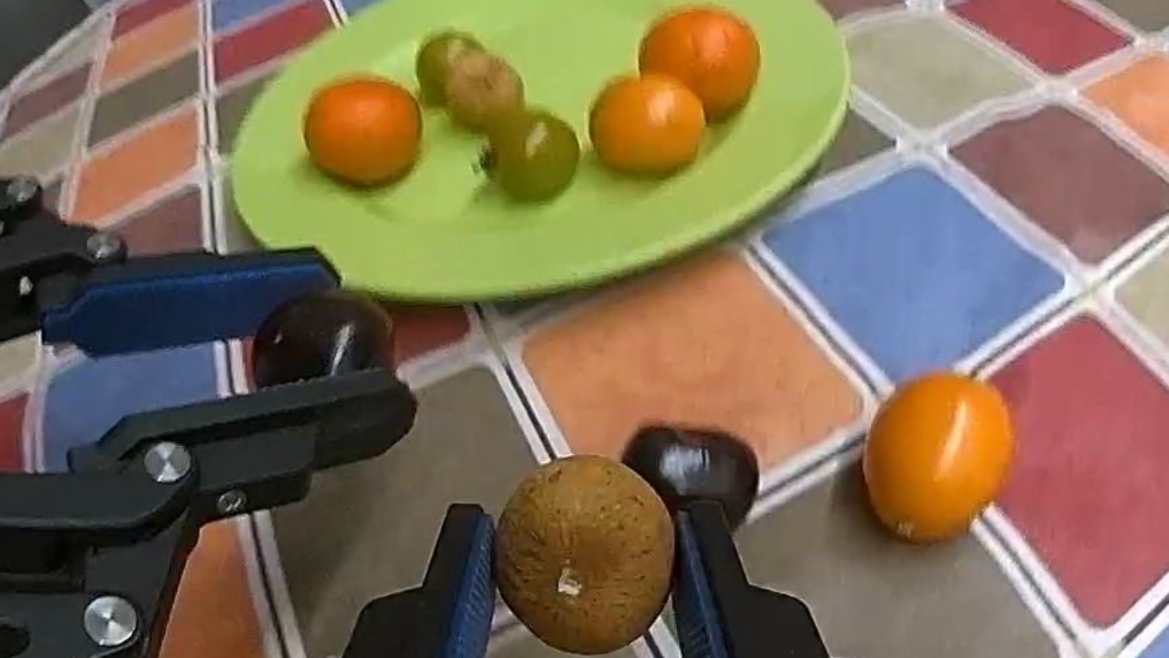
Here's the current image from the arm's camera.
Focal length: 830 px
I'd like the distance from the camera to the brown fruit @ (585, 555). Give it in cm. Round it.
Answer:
Maybe 10 cm.
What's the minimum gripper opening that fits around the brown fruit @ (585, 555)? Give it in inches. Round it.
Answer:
About 1 in across.
